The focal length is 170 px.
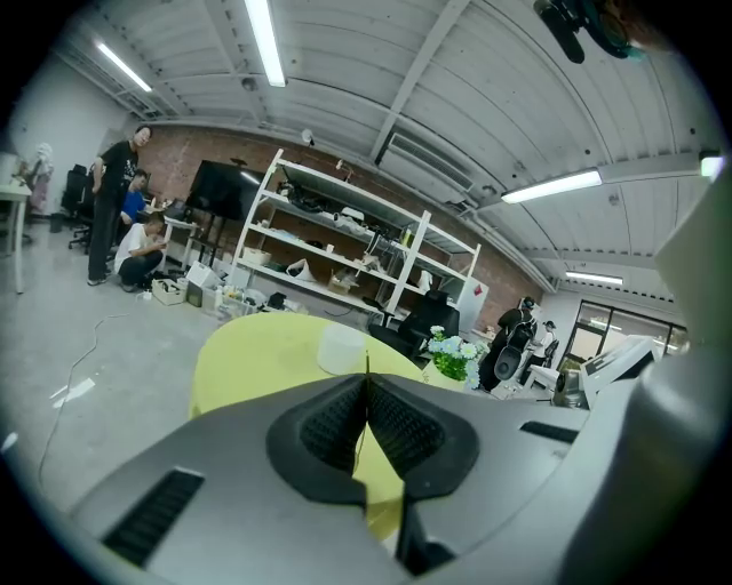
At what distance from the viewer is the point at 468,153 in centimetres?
185.1

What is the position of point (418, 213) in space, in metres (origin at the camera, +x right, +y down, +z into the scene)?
(0.979, -1.406, 2.956)

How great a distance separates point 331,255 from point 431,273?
6.426ft

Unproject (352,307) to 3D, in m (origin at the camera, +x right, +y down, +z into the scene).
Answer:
(-0.200, 0.313, 2.917)

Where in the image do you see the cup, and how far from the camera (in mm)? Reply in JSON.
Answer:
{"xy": [340, 347], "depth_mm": 374}

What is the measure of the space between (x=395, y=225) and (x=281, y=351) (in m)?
2.813

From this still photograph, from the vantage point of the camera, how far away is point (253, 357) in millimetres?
325

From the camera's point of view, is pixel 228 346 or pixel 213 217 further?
pixel 213 217

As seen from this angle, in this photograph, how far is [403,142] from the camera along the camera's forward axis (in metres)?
1.905

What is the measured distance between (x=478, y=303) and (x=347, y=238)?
2.516m

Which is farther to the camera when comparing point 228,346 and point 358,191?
point 358,191

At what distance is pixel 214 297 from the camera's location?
1.534 metres

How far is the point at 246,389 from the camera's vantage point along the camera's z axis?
9.49 inches

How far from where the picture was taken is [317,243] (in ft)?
6.730

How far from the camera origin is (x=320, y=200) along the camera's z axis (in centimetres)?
193.1

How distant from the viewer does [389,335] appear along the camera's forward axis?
189.9cm

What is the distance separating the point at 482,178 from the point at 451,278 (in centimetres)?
176.9
